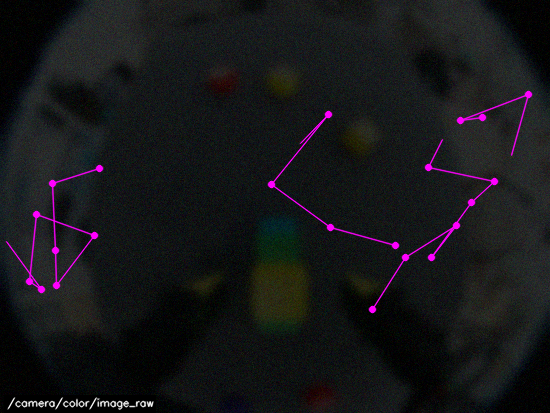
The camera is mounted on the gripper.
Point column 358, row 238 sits 18.8 cm from the camera.
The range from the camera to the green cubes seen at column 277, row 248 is 12.4 cm.
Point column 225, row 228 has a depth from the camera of 18.3 cm.
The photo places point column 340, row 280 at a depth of 18.0 cm.
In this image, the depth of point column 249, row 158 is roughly 19.5 cm.
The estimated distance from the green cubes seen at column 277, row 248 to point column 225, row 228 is 8.2 cm.
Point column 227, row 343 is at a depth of 16.3 cm.
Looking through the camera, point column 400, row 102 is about 22.4 cm away.
